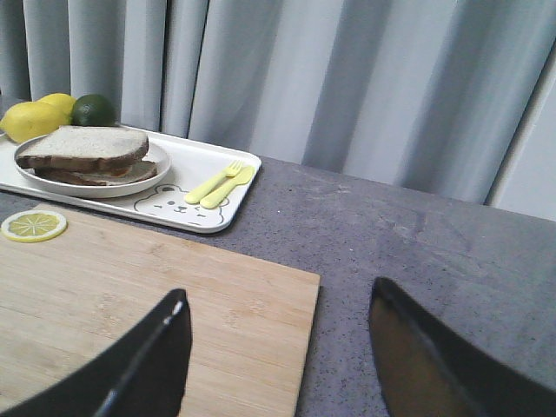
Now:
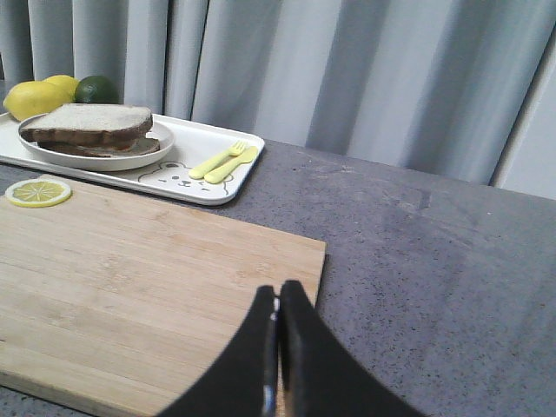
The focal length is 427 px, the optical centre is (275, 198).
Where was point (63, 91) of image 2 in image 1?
[60, 111]
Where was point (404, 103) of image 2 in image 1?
[400, 123]
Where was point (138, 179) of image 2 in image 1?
[134, 205]
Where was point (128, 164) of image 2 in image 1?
[124, 191]
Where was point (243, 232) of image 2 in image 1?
[237, 265]
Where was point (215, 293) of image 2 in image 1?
[208, 335]
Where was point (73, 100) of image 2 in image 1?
[69, 120]
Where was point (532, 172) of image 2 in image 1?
[527, 192]
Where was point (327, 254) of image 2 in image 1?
[321, 287]
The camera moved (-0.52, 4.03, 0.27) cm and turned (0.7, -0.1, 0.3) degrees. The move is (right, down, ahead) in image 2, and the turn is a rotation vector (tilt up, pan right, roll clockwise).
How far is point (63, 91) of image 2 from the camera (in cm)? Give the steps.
Match in image 1: (60, 111)
Lens distortion: small
With the camera's turn undone = (60, 111) rotated by (-0.7, 0.1, -0.3) degrees = (61, 118)
Parallax in y = 118 - 91 = 27 px
Pixels from centre = 118 - 198 = -80 px
Depth = (focal length * move down - pixels from centre * move ahead) / parallax = (427 * 4.03 - (-80) * 0.27) / 27 = (1720.81 - (-21.6)) / 27 = 1742.41 / 27 = 64.5 cm
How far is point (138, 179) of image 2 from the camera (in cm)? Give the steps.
Match in image 1: (134, 205)
Lens distortion: small
With the camera's turn undone = (134, 205) rotated by (-0.7, 0.1, -0.3) degrees = (135, 211)
Parallax in y = 211 - 179 = 32 px
Pixels from centre = 211 - 198 = 13 px
Depth = (focal length * move down - pixels from centre * move ahead) / parallax = (427 * 4.03 - 13 * 0.27) / 32 = (1720.81 - 3.51) / 32 = 1717.3 / 32 = 53.7 cm
